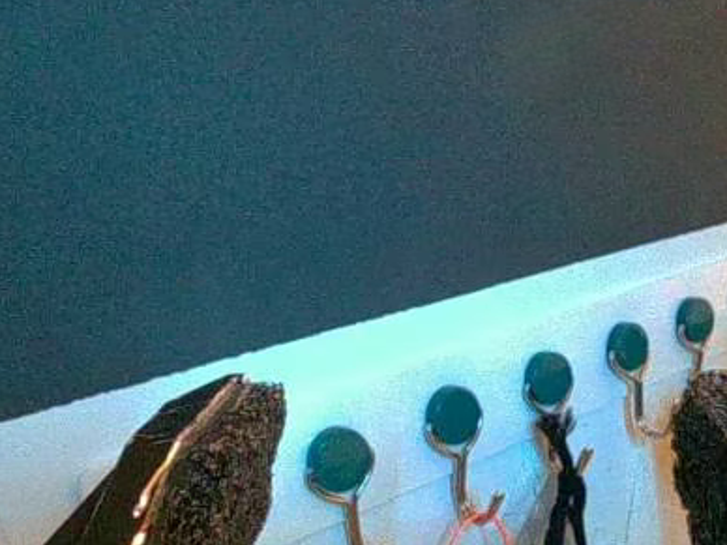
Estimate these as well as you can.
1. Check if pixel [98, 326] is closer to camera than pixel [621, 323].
Yep.
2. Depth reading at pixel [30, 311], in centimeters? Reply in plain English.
The estimated depth of pixel [30, 311] from the camera is 18.0cm.
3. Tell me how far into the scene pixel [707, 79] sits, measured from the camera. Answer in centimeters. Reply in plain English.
Measured from the camera, pixel [707, 79] is 31.4cm away.
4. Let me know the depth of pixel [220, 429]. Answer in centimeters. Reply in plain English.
The distance from the camera to pixel [220, 429] is 9.4cm.
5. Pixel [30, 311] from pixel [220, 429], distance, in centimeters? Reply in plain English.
As the crow flies, pixel [30, 311] to pixel [220, 429] is 10.5cm.
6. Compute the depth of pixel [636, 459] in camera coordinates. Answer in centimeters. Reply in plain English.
Pixel [636, 459] sits 28.1cm from the camera.
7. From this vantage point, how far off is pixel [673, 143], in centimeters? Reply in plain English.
The depth of pixel [673, 143] is 30.1cm.
